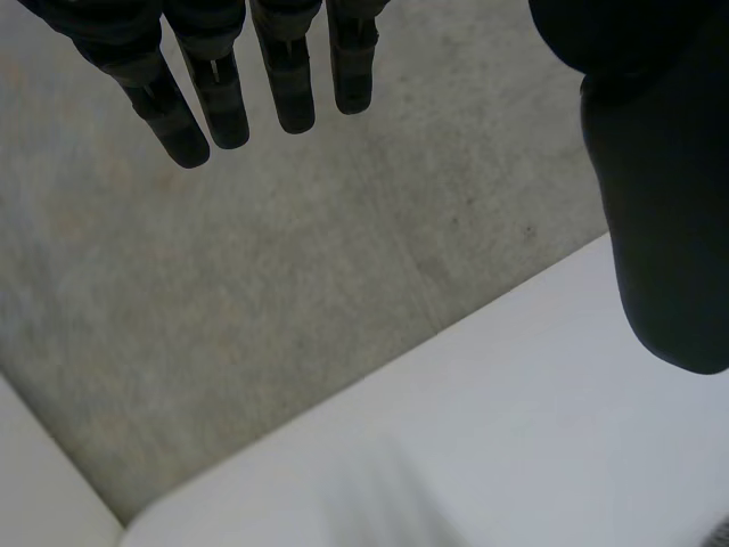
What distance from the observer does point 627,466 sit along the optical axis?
1.184 feet

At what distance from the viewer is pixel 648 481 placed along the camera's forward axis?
0.34m

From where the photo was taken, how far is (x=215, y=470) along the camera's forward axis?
0.66 meters

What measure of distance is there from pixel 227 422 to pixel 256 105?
465 mm

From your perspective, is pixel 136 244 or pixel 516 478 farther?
pixel 136 244

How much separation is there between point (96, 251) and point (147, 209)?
0.290ft

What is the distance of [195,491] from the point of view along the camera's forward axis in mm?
631

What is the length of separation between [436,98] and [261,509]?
61.0 centimetres

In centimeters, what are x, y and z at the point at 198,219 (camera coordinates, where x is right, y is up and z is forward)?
(-23.2, 8.1, 62.1)

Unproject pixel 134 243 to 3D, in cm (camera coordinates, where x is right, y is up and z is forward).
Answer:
(-31.5, 4.6, 60.8)

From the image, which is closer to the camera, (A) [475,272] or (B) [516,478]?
(B) [516,478]

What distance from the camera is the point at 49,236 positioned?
22.97 inches

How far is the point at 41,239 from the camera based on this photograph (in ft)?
1.91

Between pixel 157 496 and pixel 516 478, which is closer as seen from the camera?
pixel 516 478

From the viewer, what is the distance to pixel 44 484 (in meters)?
0.56

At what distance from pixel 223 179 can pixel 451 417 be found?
1.428ft

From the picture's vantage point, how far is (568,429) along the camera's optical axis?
1.432 ft

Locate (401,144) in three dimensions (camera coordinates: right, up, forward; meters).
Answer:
(0.054, 0.200, 0.673)

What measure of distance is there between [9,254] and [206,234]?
247 millimetres

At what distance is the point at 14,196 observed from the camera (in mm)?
568

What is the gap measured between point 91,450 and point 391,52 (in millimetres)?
720
